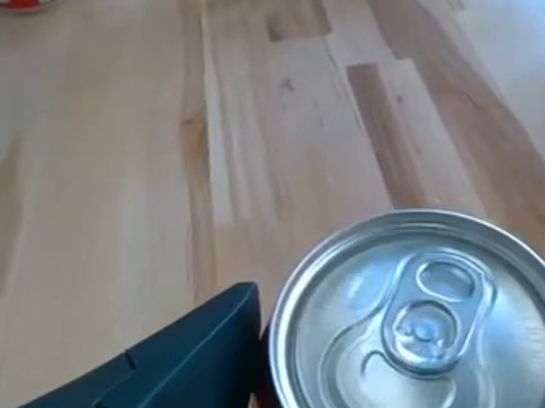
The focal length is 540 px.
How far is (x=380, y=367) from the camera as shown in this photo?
87 mm

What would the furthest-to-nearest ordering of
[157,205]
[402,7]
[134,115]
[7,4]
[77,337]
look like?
[7,4] → [402,7] → [134,115] → [157,205] → [77,337]

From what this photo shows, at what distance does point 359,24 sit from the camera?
1.232 ft

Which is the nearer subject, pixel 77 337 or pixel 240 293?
pixel 240 293

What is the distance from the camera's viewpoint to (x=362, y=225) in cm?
10.2

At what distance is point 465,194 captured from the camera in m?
0.263

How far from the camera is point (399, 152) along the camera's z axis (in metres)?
0.290

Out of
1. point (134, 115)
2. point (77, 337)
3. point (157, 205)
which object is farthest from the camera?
point (134, 115)

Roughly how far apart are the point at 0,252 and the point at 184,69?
15.3cm

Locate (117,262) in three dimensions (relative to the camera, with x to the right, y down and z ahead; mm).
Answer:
(-70, 27, 269)

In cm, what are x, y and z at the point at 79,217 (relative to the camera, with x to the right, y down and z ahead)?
(-9.4, 0.7, 29.2)

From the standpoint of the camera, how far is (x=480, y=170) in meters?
0.272

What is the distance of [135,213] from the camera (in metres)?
0.287

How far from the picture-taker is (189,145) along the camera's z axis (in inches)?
12.42

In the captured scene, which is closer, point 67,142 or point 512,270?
point 512,270

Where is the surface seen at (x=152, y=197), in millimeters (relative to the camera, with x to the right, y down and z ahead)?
(-59, -3, 293)

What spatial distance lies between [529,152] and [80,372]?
240 mm

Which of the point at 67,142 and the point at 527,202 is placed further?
the point at 67,142

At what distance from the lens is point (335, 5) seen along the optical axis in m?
0.394

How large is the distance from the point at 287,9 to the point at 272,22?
0.020 m

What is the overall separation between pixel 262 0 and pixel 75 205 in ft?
0.686

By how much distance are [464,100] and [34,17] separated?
314 millimetres

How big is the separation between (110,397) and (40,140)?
297mm
